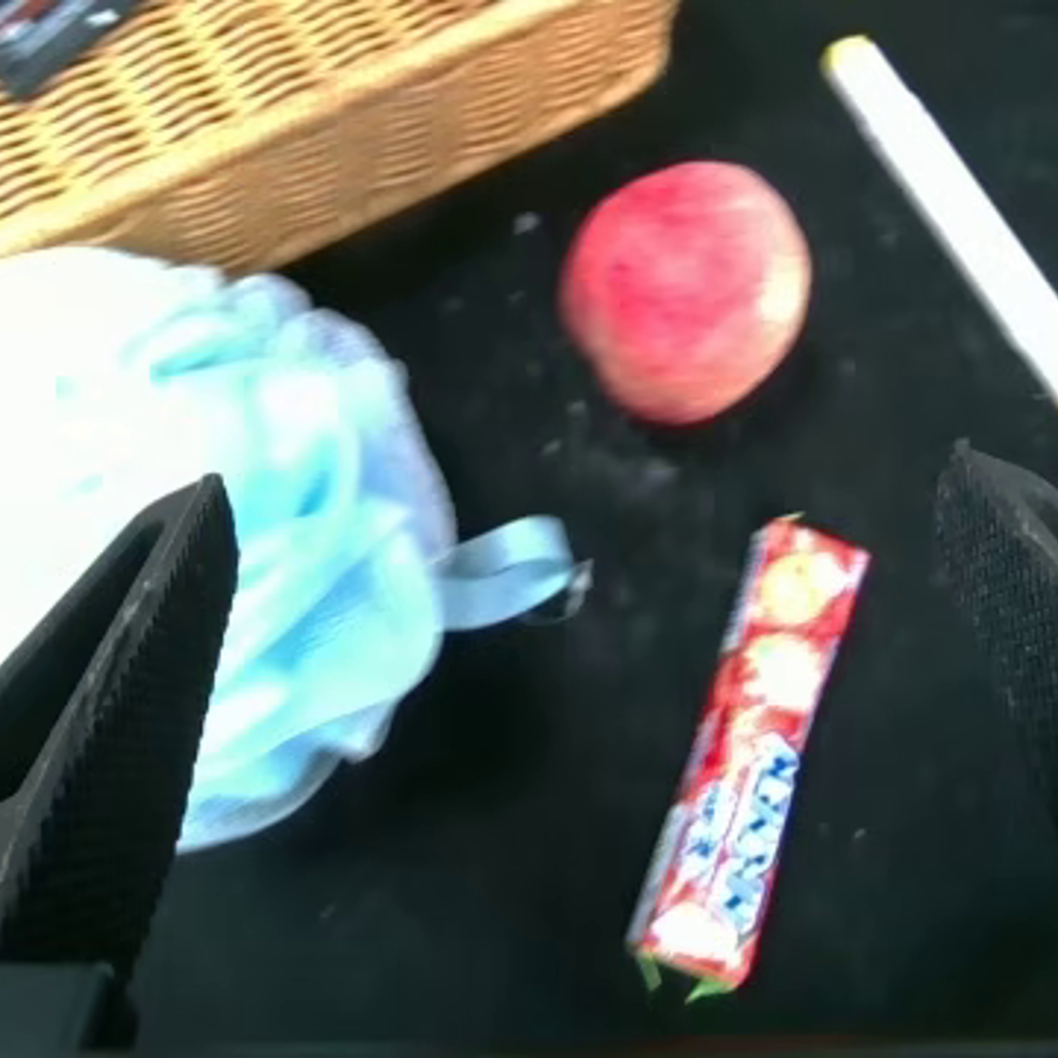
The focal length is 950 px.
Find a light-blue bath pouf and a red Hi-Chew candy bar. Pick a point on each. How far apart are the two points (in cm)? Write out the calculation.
Light-blue bath pouf: at (27, 559), depth ≈ 17.8 cm
Red Hi-Chew candy bar: at (756, 747), depth ≈ 26.0 cm
Offset in the image plane ≈ 16.8 cm
Depth offset = 26.0 − 17.8 = 8.2 cm
Distance = √(offset in the image plane² + depth offset²) = √(16.8² + 8.2²) = 18.7 cm
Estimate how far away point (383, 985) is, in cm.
25.3
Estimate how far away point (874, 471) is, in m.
0.305
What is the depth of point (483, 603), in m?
0.275
